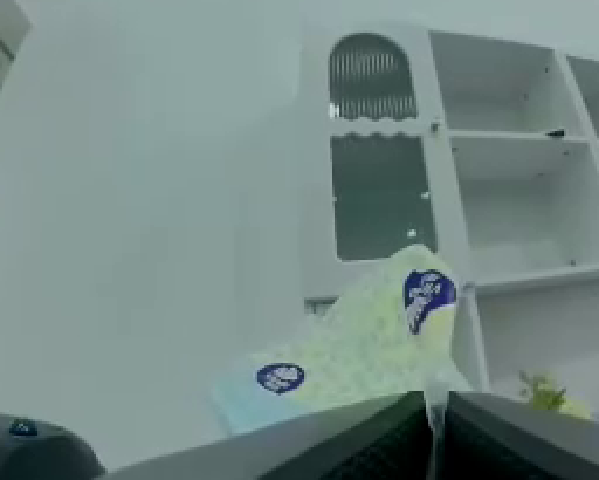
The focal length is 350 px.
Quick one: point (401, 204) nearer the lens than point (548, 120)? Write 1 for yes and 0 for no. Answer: 1
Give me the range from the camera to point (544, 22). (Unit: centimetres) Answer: 106.8
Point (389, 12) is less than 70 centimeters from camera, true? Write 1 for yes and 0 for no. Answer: 0
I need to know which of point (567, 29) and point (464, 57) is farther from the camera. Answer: point (567, 29)
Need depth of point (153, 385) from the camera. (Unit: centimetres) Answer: 79.6
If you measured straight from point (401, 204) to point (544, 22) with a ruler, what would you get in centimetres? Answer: 124.6
